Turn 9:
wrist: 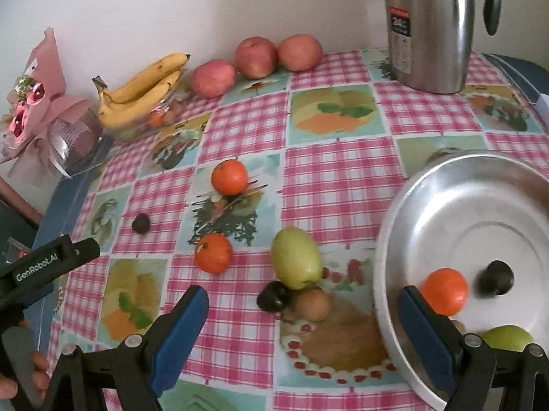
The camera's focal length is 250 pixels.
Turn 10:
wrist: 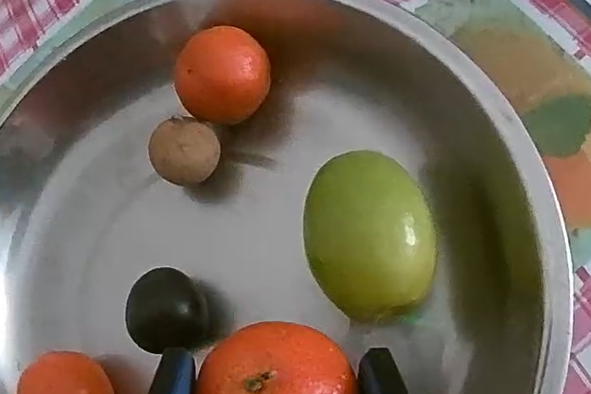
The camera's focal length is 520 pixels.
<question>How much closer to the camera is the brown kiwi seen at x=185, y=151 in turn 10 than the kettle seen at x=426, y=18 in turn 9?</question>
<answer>2.7 cm</answer>
